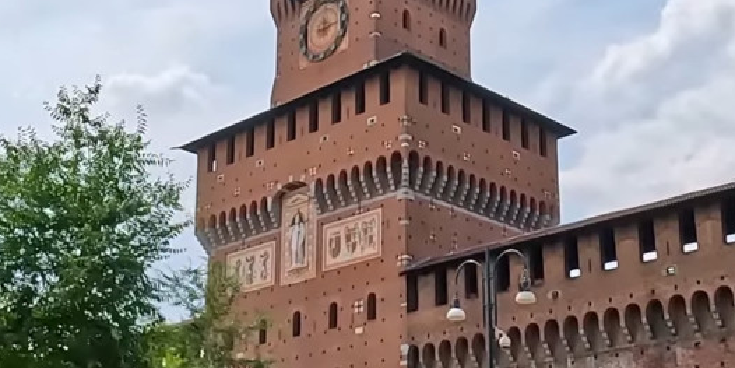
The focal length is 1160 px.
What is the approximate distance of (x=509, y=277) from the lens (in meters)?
31.8

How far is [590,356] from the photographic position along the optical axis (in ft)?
97.5

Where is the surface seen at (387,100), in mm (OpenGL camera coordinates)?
(604, 2562, -35388)

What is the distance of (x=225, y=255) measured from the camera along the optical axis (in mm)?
39823

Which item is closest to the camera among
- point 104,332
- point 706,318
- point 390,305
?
point 104,332

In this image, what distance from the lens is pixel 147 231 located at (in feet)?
64.4

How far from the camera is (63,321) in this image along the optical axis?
18.1 m

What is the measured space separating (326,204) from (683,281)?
12.4 meters

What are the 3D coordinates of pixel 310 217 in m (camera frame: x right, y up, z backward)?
(-1.81, -1.06, -36.83)

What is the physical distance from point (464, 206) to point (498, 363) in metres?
6.16

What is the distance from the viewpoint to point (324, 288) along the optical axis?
36.0 m

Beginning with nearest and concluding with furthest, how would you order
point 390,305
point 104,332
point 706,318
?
point 104,332, point 706,318, point 390,305

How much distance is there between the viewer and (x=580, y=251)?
30175 millimetres

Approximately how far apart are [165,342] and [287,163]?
1858 centimetres

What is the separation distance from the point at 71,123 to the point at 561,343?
587 inches

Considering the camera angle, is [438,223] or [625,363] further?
[438,223]

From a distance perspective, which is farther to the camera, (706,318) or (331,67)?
(331,67)

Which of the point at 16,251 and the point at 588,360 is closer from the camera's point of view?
the point at 16,251

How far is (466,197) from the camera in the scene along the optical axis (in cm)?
3605

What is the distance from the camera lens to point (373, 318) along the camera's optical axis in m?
34.4

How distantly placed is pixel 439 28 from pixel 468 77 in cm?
199

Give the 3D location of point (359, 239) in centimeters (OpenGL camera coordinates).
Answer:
(-25, -169, -3528)

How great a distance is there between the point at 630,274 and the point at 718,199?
9.43 feet
